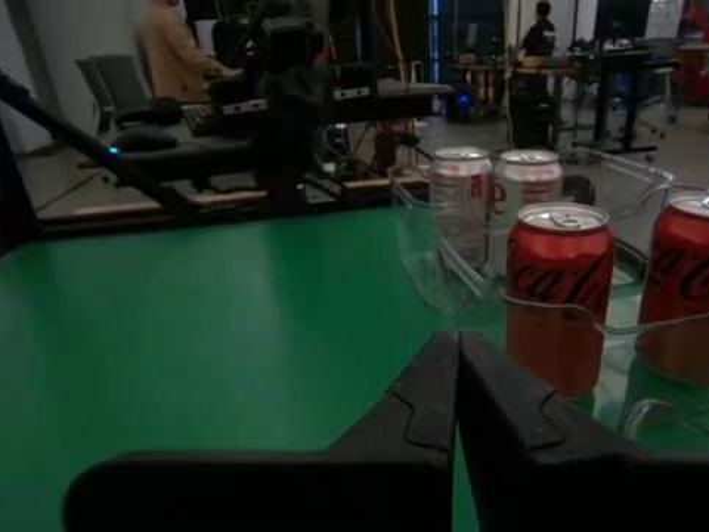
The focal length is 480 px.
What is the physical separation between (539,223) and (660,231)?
87 millimetres

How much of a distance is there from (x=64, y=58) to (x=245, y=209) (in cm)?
549.6

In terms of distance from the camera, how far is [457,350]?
9.2 cm

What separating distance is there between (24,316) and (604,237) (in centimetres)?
53.5

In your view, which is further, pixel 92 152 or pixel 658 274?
pixel 92 152

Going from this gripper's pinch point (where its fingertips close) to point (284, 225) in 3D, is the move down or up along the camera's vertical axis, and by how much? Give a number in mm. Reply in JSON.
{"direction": "up", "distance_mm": 77}

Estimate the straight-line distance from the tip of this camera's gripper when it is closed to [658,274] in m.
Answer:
0.257

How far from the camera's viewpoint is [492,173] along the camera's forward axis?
0.466 m

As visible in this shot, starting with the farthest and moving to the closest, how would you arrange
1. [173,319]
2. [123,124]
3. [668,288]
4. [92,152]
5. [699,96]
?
[699,96]
[123,124]
[92,152]
[173,319]
[668,288]

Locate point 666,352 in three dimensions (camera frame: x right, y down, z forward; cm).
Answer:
(21.5, 6.0, 30.8)

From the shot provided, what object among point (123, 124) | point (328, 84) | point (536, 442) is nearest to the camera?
point (536, 442)

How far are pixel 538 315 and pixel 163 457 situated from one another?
0.272m

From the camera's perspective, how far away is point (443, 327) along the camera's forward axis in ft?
1.376

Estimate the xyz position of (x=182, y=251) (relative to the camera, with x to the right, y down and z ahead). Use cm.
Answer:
(-21.7, -1.8, 63.6)

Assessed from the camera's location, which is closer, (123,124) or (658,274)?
(658,274)

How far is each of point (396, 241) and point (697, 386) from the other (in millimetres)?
371

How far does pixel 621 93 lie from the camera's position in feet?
14.092

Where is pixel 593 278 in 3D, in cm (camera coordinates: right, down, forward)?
(14.3, 0.8, 27.4)

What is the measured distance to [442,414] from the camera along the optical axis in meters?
0.067

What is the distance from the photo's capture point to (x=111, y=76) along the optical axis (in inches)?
135.27

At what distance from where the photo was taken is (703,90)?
4.709 metres

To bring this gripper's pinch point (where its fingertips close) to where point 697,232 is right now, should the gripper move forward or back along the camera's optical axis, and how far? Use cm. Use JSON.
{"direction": "forward", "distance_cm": 16.2}

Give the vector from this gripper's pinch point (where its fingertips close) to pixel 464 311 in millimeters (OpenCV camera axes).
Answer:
(81, 23, 332)

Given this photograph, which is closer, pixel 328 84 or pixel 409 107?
pixel 328 84

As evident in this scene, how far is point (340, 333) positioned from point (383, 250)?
185mm

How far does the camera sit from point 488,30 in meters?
4.763

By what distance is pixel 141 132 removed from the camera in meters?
1.026
